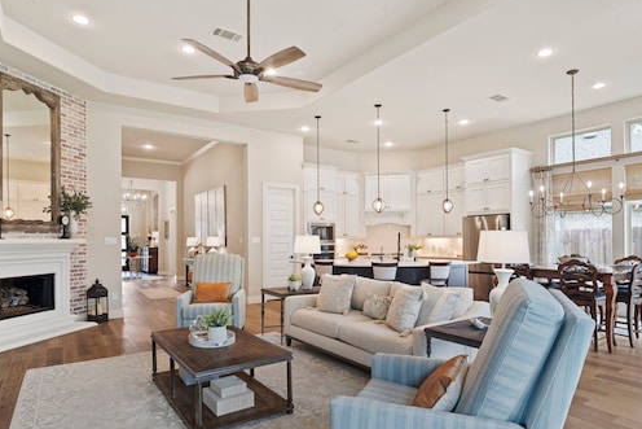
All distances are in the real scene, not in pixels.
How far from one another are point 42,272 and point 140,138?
441 centimetres

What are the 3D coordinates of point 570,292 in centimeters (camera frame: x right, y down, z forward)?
(294, 92, 460)

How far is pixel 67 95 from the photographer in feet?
20.2

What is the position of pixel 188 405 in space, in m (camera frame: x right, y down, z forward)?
(-0.95, 1.37, 2.91)

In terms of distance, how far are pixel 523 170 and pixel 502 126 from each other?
0.98 m

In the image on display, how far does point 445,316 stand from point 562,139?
551 cm

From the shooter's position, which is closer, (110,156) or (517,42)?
(517,42)

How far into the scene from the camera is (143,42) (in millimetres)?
5136

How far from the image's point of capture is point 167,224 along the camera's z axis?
14205 millimetres

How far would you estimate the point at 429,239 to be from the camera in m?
9.40

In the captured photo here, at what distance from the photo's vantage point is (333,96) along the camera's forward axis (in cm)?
612

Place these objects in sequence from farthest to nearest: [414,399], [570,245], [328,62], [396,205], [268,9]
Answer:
[396,205] → [570,245] → [328,62] → [268,9] → [414,399]

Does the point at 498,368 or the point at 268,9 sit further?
the point at 268,9

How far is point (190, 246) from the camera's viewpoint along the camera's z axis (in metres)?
11.0

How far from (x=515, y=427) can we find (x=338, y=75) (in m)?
5.18

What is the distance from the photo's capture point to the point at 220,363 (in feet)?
8.53

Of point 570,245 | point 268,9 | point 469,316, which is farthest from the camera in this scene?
point 570,245

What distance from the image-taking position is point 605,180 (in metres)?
6.36

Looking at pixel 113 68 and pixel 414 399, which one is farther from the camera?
pixel 113 68

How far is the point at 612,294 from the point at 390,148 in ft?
20.3

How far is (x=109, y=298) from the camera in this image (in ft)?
21.0

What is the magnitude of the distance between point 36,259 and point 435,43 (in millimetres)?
5559

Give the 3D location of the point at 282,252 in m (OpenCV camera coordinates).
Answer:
(-0.75, 0.76, 8.17)
